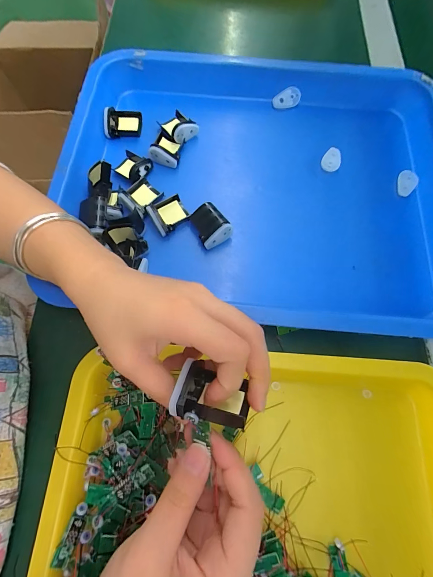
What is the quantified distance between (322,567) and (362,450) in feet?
0.311

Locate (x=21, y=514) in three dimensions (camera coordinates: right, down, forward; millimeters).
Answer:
(-159, 185, 230)

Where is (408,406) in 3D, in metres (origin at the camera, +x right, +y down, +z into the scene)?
(0.181, 0.111, 0.266)

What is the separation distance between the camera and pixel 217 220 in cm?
29.8

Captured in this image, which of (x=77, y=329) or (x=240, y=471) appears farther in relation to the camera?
(x=77, y=329)

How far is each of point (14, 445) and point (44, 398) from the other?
4.3 centimetres

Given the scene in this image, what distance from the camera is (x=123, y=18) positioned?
0.520m

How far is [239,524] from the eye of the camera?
5.37 inches

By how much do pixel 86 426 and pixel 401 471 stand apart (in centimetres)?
27.9

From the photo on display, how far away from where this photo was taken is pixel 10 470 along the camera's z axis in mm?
229

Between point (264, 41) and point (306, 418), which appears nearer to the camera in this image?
point (306, 418)

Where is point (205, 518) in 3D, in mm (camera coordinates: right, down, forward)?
(-7, 142, 173)

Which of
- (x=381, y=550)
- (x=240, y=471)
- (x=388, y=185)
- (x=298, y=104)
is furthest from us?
(x=298, y=104)

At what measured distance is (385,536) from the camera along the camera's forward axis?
0.233 meters

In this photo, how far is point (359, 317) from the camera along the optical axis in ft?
0.827

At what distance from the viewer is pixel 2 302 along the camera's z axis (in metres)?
0.251

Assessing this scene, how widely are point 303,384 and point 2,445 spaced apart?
261 millimetres

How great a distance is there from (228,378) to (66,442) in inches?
6.34

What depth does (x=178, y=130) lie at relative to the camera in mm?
337

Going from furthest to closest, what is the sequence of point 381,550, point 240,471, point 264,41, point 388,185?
1. point 264,41
2. point 388,185
3. point 381,550
4. point 240,471

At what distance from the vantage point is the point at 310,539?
0.749 ft

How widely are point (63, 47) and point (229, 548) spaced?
1269mm

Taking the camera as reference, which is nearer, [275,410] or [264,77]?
[275,410]
